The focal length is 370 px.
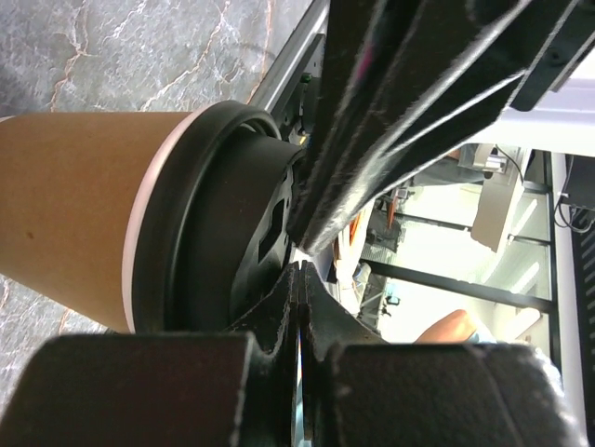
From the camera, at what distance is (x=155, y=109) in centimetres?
20.9

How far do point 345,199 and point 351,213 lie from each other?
16mm

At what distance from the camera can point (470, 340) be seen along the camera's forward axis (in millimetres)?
1044

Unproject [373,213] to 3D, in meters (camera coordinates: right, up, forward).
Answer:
(0.772, 0.121, 4.005)

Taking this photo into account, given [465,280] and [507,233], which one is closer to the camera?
[507,233]

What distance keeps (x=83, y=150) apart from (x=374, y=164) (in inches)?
3.08

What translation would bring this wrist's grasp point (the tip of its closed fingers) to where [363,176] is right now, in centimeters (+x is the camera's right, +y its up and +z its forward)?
(1.8, 3.1, -5.3)

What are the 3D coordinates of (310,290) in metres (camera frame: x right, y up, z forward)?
(0.002, -0.020, 0.110)

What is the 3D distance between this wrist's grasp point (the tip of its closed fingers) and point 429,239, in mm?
4119

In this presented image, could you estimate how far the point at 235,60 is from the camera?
0.924ft

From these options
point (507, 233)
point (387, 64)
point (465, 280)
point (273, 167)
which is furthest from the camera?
point (465, 280)

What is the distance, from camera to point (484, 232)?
1015 mm

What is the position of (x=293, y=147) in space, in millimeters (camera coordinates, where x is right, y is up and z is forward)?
(-3, 25, 117)

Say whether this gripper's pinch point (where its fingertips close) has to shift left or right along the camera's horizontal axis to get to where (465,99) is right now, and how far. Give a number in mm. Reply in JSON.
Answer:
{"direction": "right", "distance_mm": 46}

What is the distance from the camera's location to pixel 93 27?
16.2 centimetres

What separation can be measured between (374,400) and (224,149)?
0.09 meters

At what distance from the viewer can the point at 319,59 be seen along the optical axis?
43.1cm

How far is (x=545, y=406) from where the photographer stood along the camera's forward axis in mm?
30

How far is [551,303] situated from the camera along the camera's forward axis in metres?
3.64

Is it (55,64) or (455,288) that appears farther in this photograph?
(455,288)

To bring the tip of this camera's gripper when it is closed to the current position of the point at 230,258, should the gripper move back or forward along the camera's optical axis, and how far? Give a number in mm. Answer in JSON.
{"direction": "back", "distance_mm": 58}

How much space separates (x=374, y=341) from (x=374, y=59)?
0.06 m

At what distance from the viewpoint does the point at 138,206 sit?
3.40 inches

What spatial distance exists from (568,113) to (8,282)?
39.2 cm

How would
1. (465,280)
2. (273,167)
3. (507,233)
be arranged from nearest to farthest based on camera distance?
1. (273,167)
2. (507,233)
3. (465,280)

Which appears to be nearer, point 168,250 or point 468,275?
point 168,250
